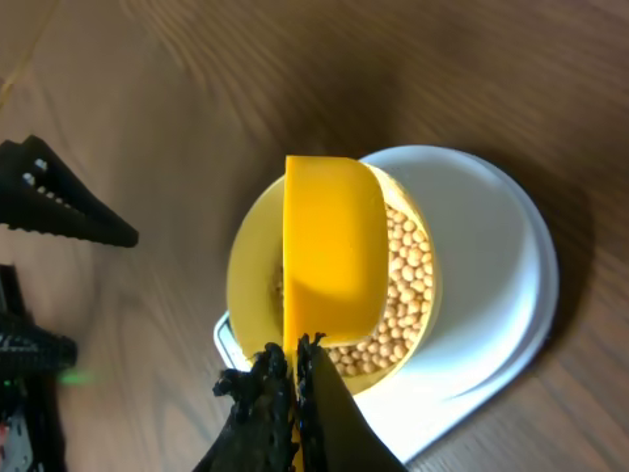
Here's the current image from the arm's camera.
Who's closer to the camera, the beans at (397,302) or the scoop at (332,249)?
the scoop
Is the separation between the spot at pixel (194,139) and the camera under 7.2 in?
nope
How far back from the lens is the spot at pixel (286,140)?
347 mm
